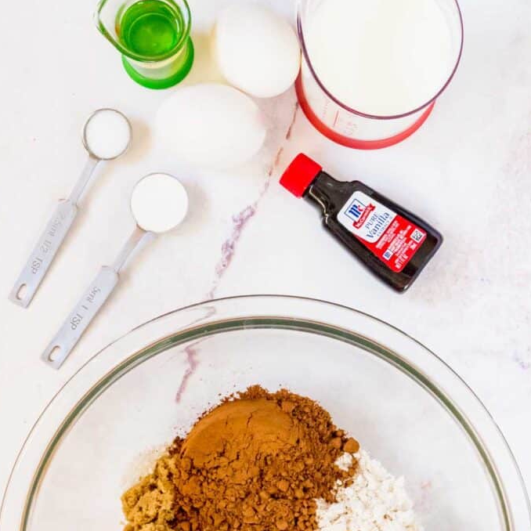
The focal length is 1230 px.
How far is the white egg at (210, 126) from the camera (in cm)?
65.1
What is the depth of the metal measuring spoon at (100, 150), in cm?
68.2
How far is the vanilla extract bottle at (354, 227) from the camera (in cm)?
67.1
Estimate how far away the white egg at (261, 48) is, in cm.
64.1
